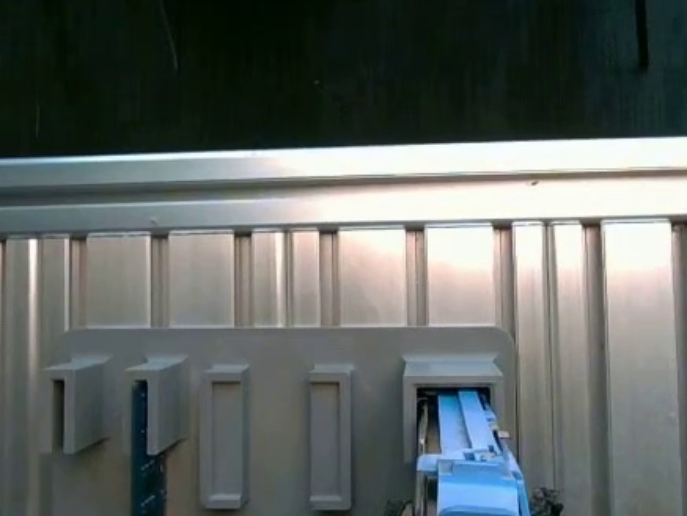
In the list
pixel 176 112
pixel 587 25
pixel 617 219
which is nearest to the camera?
pixel 617 219

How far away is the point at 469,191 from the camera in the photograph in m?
0.28

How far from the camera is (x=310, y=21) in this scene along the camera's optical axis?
1106mm

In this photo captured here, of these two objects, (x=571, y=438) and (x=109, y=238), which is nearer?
(x=571, y=438)

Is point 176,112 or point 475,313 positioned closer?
point 475,313

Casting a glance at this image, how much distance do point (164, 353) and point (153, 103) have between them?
95.5 cm

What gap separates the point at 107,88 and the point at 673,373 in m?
1.12

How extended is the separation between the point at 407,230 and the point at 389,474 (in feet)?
0.35

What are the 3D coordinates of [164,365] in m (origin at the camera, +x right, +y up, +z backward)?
(-0.076, -0.046, -0.276)

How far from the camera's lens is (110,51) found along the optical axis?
45.81 inches

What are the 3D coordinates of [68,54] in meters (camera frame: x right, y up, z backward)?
(-0.503, 0.375, -1.177)

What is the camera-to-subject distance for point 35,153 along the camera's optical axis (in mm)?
1182

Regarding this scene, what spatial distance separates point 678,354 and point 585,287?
51 mm

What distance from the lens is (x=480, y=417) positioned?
0.20 metres

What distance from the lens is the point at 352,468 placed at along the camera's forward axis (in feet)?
0.89

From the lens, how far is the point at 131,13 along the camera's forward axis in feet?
3.80

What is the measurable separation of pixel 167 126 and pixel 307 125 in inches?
10.03

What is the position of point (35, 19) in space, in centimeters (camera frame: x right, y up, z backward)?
(-56.9, 44.3, -118.9)

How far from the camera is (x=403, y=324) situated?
27.9 centimetres

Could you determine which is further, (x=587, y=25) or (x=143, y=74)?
(x=143, y=74)

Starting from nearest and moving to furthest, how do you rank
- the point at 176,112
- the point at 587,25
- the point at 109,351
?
the point at 109,351 < the point at 587,25 < the point at 176,112

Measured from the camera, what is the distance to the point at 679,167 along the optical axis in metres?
0.27

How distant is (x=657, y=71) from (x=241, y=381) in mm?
1018
